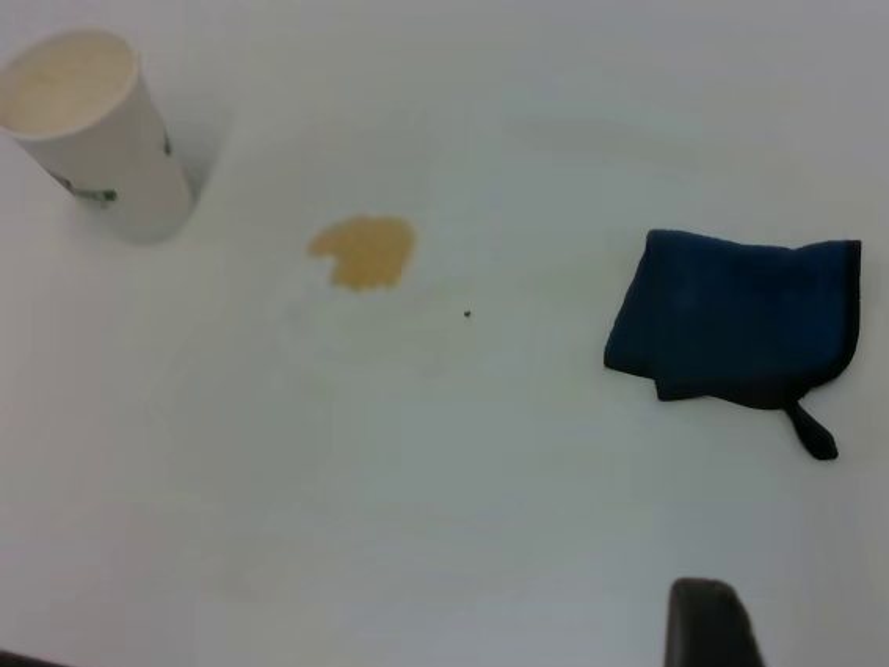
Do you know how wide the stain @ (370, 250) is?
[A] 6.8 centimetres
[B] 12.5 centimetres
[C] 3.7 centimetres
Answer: A
